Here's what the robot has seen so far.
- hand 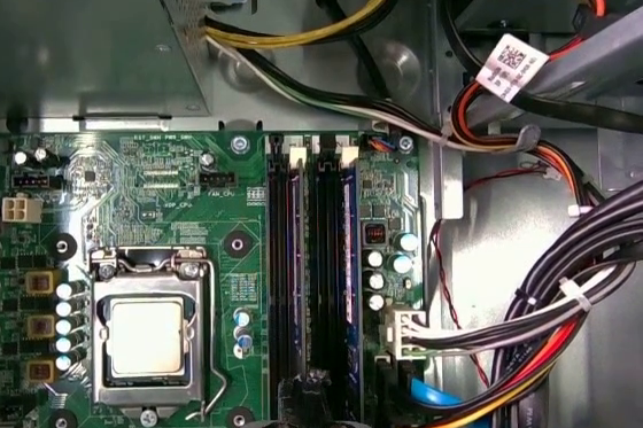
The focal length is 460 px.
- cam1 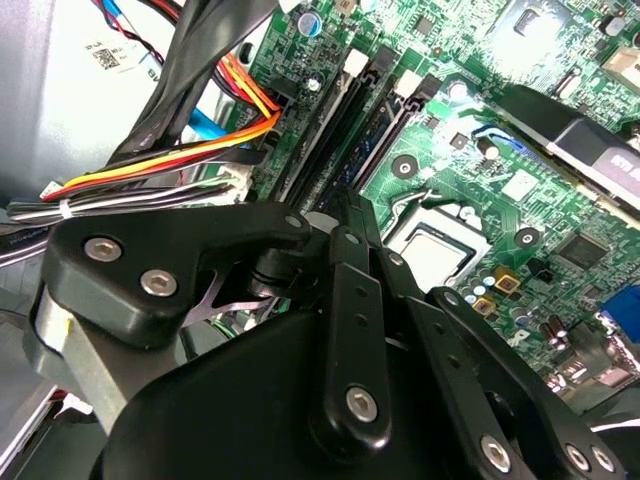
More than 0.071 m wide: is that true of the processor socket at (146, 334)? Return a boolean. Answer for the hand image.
False

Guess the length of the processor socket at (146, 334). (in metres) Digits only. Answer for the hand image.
0.067

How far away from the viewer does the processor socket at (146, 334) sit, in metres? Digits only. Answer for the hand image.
0.189

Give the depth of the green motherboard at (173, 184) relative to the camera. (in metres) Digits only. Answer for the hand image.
0.198

